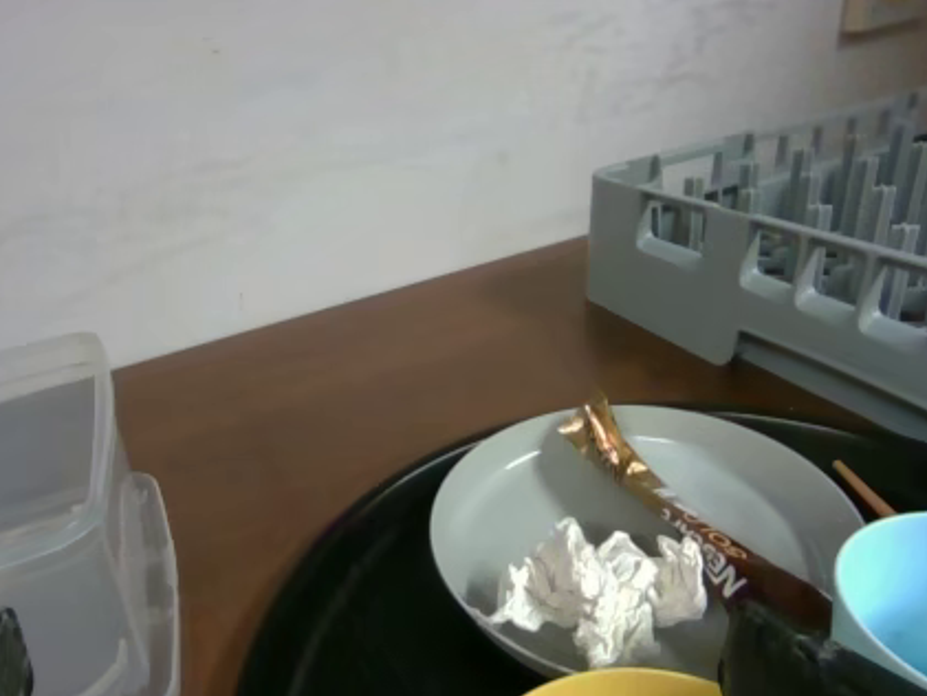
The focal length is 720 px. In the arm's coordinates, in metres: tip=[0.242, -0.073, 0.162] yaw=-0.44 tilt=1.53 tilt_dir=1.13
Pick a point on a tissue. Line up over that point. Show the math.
Tissue: at (600, 589)
Where the gripper would land: below the image
Gap right in the image: about 0.069 m
Gap up in the image: about 0.136 m
Image right, in the arm's axes = (cos(yaw), sin(yaw)) = (cos(-0.44), sin(-0.44)) = (0.905, -0.426)
Image up, in the arm's axes = (-sin(yaw), cos(yaw)) = (0.426, 0.905)
Move = gap right * image right + gap up * image up = 0.069 * (0.905, -0.426) + 0.136 * (0.426, 0.905) = (0.120, 0.094) m
New position = tip + move = (0.242, -0.073) + (0.120, 0.094) = (0.362, 0.021) m
Length of the move = sqrt(0.120^2 + 0.094^2) = 0.152 m
Lined up already (within 0.02 m)? 0.152 >= 0.02, so no
